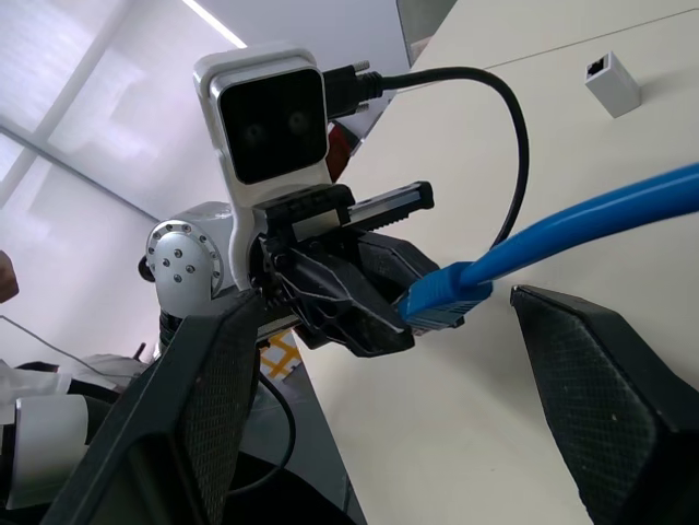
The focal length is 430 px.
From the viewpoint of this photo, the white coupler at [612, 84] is 25.6cm away.
